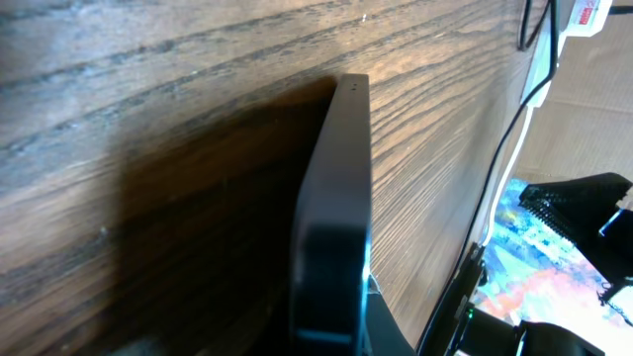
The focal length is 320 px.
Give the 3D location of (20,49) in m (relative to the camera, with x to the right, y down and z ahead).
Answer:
(-0.035, -0.015, 0.038)

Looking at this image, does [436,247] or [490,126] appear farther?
[490,126]

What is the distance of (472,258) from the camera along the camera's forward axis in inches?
19.85

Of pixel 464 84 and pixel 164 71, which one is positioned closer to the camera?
pixel 164 71

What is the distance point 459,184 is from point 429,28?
0.618 ft

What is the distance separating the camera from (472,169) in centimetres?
31.6

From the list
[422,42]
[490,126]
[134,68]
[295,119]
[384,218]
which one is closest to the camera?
[134,68]

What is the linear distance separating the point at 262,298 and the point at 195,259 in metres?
0.032

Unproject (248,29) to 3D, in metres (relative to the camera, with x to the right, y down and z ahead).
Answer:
(-0.013, -0.029, 0.063)

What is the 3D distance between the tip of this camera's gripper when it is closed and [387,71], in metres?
0.078

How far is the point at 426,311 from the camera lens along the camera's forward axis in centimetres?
35.8

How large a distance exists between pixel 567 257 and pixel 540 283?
115 mm

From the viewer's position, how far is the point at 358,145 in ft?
0.206

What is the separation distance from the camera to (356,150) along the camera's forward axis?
6.2 centimetres

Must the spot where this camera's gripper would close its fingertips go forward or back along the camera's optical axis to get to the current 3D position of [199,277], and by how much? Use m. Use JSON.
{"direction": "back", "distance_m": 0.023}

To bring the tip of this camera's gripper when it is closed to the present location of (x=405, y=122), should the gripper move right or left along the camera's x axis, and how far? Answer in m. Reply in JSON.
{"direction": "right", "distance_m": 0.039}

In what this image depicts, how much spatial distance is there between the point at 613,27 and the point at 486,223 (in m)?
0.465

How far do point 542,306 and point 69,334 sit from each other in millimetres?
1173

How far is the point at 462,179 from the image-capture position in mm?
288

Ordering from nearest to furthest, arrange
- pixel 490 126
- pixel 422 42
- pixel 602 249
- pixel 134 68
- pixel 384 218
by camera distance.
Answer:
pixel 134 68
pixel 422 42
pixel 384 218
pixel 602 249
pixel 490 126

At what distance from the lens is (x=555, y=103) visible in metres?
0.720

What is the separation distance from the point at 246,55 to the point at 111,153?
0.102ft

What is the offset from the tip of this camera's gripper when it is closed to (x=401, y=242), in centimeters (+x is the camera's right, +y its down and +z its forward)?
(5.1, 0.5, 9.7)

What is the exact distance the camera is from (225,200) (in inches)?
2.80

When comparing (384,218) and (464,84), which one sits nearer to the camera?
(384,218)

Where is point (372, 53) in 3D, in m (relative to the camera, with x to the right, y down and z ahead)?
(0.017, -0.040, 0.102)

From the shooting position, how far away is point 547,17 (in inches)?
15.43
